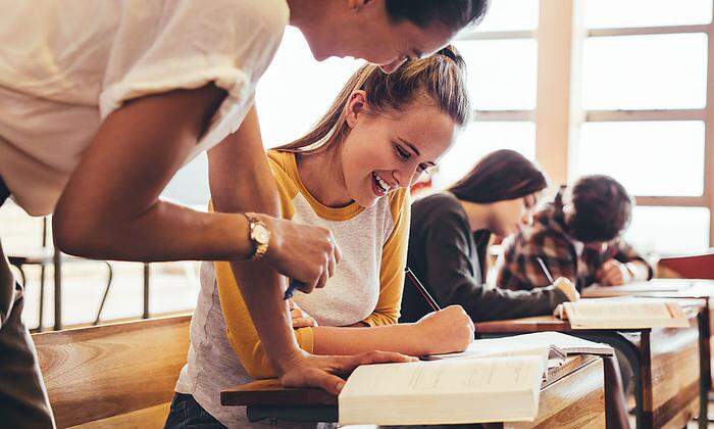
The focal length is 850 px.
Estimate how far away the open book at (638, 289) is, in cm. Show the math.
Edges: (585, 288), (690, 288)
Physical size ≈ 36.0 cm
Apparent size = 690 − 585 = 105 px
Depth = focal length × physical size ÷ apparent size = 850 × 36.0 ÷ 105 = 291.4 cm
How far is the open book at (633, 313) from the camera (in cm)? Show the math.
Edges: (564, 313), (686, 313)
Physical size ≈ 29.0 cm
Apparent size = 686 − 564 = 122 px
Depth = focal length × physical size ÷ apparent size = 850 × 29.0 ÷ 122 = 202.0 cm
